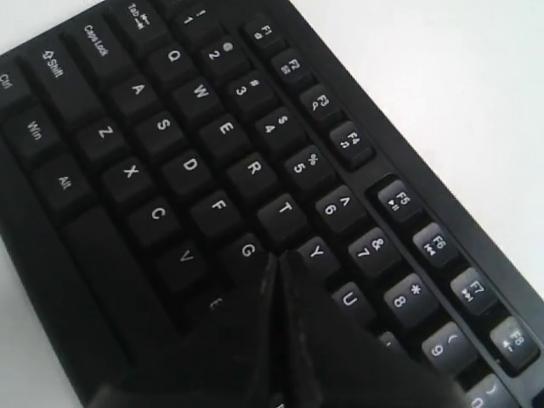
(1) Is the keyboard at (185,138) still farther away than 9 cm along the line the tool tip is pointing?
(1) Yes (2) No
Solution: (2) No
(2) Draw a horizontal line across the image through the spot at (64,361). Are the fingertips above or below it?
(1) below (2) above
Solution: (2) above
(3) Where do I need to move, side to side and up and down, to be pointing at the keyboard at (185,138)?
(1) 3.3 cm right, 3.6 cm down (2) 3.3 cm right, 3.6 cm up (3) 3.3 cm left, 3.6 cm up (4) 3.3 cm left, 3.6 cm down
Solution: (3) 3.3 cm left, 3.6 cm up
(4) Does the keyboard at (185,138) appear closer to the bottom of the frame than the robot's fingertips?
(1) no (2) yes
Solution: (1) no
